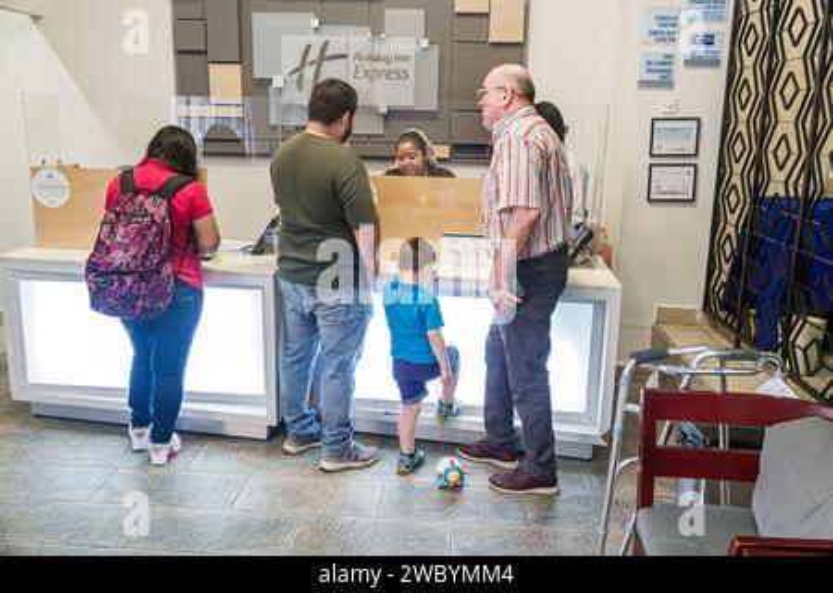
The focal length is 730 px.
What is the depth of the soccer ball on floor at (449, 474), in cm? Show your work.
Edges: (450, 457), (450, 489)
Actual size ~ 11.9 cm
Size in the image = 489 - 457 = 32 px
Depth = focal length * actual size / size in the image = 730 * 11.9 / 32 = 271.5 cm
